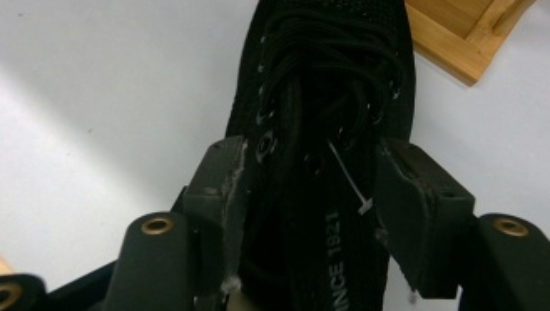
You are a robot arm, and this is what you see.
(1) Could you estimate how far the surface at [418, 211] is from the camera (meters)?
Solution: 0.076 m
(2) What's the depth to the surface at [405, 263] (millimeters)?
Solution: 82 mm
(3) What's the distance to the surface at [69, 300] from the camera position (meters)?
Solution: 0.063 m
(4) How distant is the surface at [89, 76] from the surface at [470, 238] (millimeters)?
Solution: 231 mm
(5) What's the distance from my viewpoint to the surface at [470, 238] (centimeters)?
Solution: 7.1 cm
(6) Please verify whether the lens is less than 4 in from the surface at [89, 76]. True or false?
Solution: false
